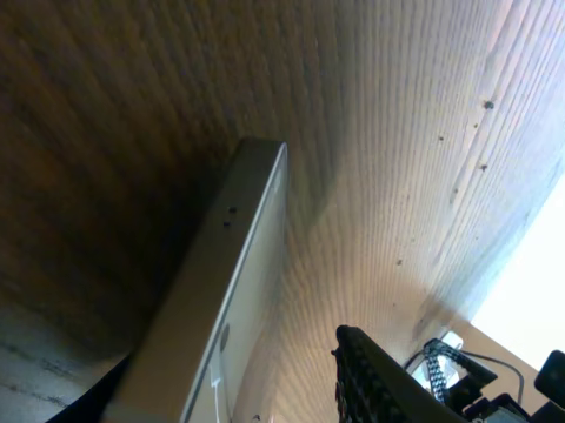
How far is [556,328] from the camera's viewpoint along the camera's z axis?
84.6 centimetres

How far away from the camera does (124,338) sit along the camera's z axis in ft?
0.277

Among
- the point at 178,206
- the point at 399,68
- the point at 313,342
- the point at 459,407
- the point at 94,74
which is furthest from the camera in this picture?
the point at 459,407

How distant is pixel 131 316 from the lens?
8.2cm

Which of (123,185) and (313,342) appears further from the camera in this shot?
(313,342)

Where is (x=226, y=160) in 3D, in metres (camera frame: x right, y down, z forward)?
(-0.011, -0.010, 0.077)

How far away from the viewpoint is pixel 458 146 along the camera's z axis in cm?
17.1

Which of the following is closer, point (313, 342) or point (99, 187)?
point (99, 187)

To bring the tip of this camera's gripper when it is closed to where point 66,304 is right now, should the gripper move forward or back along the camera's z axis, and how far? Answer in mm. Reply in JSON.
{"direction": "back", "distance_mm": 27}

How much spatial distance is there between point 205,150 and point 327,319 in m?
0.129

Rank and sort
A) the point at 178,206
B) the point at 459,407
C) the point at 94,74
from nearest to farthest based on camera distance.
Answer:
1. the point at 94,74
2. the point at 178,206
3. the point at 459,407

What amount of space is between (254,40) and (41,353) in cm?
7.0

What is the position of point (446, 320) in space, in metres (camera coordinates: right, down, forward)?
(0.244, 0.163, 0.581)

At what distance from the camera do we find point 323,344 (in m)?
0.199

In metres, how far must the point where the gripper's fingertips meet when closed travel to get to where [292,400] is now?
0.145

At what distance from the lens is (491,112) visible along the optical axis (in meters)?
0.178

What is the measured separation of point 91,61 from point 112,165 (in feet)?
0.053

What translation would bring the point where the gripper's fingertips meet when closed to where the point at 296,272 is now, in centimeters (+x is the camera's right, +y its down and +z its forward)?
(1.0, -1.4, 3.2)

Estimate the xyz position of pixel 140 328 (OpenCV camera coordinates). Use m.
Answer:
(-0.033, 0.027, 0.087)

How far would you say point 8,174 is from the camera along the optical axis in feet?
0.162

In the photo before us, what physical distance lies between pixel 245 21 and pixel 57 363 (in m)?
0.074

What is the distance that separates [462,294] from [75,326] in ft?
1.774

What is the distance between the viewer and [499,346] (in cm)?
106.7

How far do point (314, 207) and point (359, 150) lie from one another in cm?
2.1

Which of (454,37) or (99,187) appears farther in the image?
(454,37)

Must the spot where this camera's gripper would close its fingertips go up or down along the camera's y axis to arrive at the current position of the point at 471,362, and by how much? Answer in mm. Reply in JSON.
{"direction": "down", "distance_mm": 115}

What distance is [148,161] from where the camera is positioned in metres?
0.064
